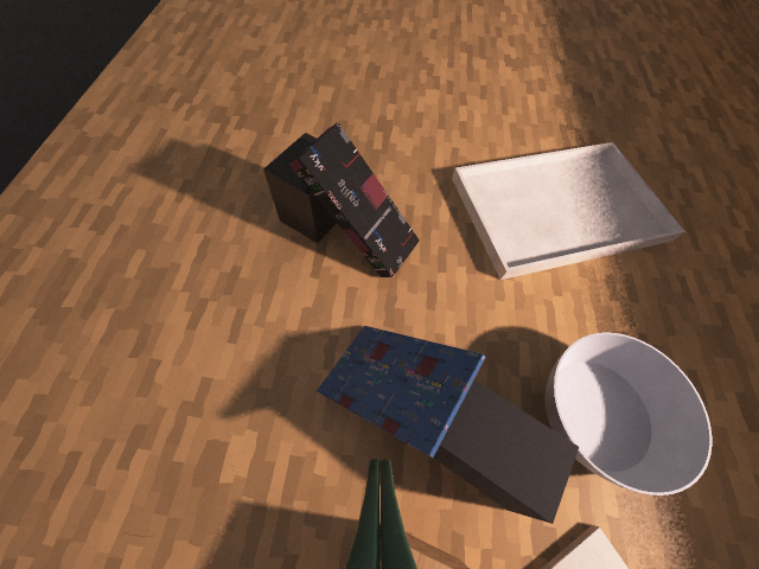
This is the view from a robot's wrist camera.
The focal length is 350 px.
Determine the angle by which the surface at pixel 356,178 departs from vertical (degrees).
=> 46
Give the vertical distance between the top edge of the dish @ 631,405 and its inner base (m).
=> 0.04
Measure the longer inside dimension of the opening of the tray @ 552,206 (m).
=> 0.22
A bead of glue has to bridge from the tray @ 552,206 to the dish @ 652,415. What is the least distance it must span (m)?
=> 0.09
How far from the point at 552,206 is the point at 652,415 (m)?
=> 0.25
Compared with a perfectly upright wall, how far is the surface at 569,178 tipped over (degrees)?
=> 90
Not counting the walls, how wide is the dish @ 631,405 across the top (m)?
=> 0.12
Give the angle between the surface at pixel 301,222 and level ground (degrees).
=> 90
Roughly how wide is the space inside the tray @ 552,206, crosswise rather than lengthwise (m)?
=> 0.15
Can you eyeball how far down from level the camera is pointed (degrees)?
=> 62
